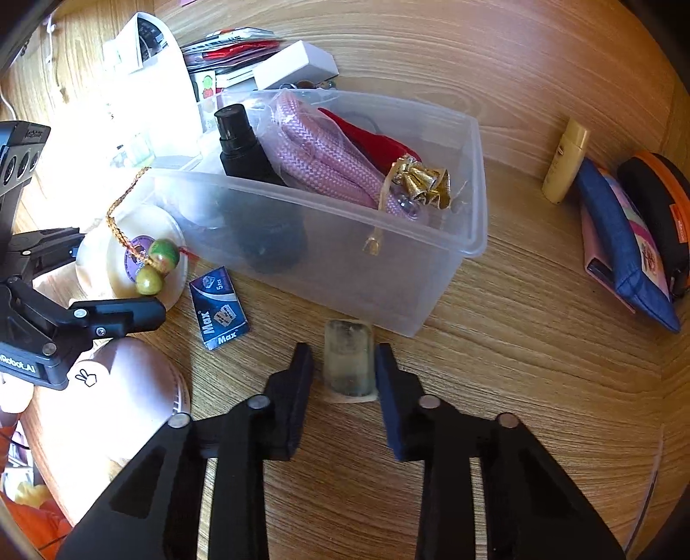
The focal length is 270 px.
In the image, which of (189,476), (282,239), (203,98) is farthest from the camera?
(203,98)

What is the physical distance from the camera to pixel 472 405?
112 millimetres

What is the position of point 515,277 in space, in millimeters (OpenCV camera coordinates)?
(122, -7, 159)

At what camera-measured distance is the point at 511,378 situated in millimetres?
118

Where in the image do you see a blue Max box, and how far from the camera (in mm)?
(218, 308), 137 mm

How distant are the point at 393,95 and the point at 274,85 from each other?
0.457 feet

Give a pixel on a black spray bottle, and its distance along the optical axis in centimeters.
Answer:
(239,142), 10.0 centimeters

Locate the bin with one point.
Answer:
(472,203)

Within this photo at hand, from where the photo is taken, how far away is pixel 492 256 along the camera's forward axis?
0.557 feet

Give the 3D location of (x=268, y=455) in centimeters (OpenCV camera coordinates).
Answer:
(-2.1, 4.8, 6.2)

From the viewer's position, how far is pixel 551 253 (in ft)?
0.567

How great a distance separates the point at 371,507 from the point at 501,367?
0.320ft

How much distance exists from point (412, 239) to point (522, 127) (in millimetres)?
286

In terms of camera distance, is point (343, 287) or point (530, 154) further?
point (530, 154)

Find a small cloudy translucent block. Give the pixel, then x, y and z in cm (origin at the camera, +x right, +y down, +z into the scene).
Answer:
(348, 362), at (0.3, 3.4, 11.8)

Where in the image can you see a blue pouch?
(621, 241)

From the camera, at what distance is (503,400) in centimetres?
11.1

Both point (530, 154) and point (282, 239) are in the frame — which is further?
point (530, 154)

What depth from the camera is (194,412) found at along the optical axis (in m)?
0.109

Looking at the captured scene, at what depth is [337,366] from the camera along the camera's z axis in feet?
0.383

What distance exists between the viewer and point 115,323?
0.294 feet

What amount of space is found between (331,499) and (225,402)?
0.068m
